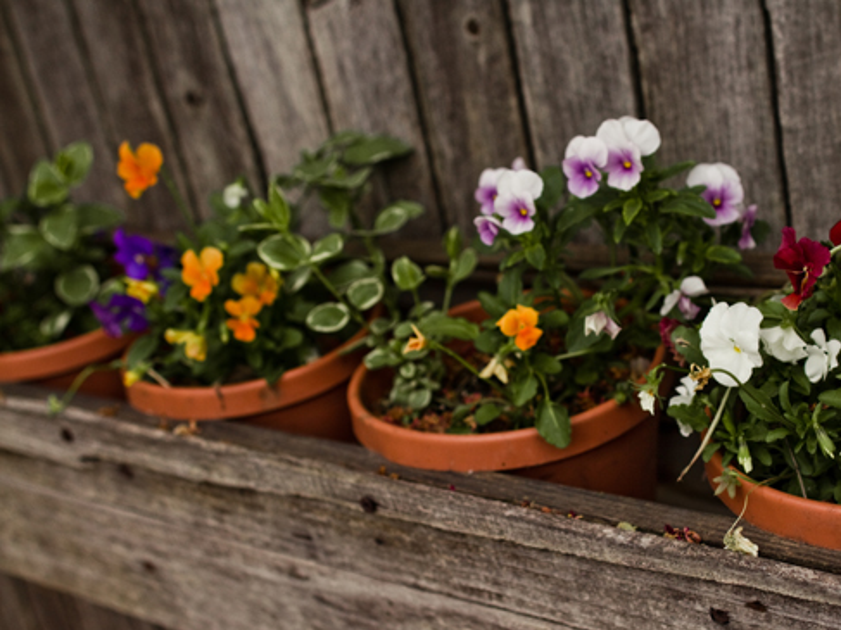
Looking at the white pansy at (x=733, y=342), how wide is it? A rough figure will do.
4 centimetres
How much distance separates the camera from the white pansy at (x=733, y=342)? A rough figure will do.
62 centimetres
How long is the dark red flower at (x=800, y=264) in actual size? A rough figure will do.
4 centimetres
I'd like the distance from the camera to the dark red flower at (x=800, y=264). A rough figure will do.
61 centimetres
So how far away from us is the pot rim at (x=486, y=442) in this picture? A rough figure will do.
73 centimetres
